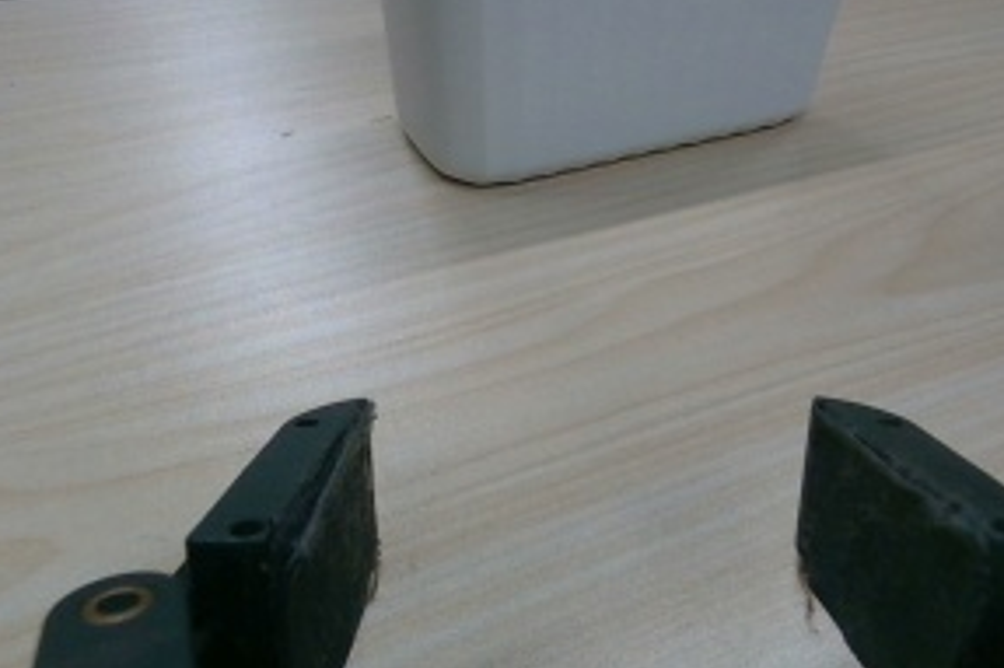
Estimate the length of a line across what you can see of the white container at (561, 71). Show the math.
Real size ≈ 13.8 cm
Opposite edges: (397, 80), (813, 80)
Size in the image = 813 - 397 = 416 px
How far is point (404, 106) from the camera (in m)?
0.24
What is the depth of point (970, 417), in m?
0.17
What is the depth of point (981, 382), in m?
0.17
